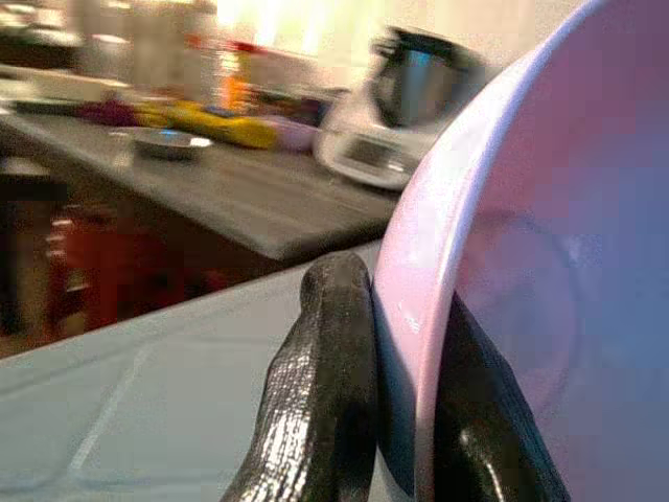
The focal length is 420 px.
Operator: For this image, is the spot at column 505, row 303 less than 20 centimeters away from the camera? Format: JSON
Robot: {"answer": true}
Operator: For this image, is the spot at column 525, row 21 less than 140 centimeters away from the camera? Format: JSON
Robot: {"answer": true}
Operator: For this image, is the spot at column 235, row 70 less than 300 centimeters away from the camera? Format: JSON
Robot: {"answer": true}
